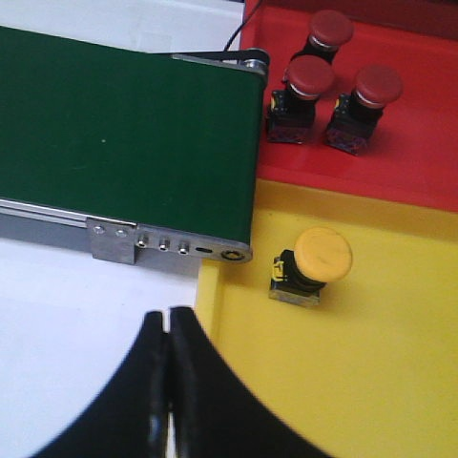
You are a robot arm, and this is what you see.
I need to point straight at the yellow tray at 378,383. How much left/right, how much up/down?
149 millimeters to the right, 160 millimeters down.
By how much, and which way, is the red tray at 426,143 off to the side of the gripper?
238 millimeters to the right.
How far does the hand need to go straight ahead to be even with the red tray at 426,143?
343 millimeters.
Would the yellow tray at 378,383 remain out ahead of the end effector after it moves 300 millimeters forward? (Y/N)
N.
